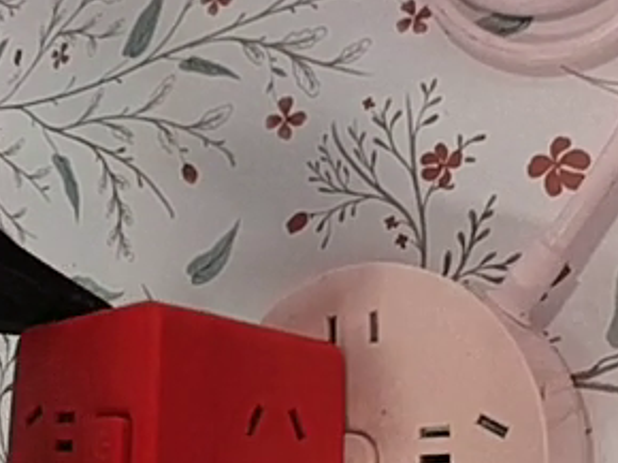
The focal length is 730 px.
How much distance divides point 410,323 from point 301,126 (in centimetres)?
8.8

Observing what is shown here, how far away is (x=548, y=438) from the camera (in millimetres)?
157

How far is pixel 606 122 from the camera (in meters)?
0.19

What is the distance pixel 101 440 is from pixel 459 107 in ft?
0.45

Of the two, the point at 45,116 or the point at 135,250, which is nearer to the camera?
the point at 135,250

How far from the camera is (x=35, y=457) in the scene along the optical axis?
150mm

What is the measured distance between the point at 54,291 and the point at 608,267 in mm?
142

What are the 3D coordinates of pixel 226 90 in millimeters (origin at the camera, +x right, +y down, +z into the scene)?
(-29, -50, 256)

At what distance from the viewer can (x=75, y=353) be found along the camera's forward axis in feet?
0.49

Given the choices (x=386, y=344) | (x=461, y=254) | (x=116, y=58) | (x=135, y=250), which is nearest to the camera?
(x=386, y=344)

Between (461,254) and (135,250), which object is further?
(135,250)

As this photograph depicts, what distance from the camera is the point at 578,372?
183 mm

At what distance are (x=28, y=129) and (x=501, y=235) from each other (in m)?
0.22

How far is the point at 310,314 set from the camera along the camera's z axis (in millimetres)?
189

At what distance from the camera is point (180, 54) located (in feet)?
0.89

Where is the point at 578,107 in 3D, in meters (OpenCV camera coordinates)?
(0.076, -0.034, 0.194)

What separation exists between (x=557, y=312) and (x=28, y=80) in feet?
0.82

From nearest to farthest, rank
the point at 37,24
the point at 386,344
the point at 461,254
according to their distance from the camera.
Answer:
the point at 386,344 → the point at 461,254 → the point at 37,24

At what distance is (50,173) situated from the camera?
296 mm

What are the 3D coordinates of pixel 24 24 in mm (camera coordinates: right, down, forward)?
(-138, -100, 326)

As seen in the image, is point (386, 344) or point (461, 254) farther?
point (461, 254)

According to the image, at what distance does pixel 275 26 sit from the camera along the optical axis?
0.821 ft

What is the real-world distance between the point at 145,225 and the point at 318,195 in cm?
7.2
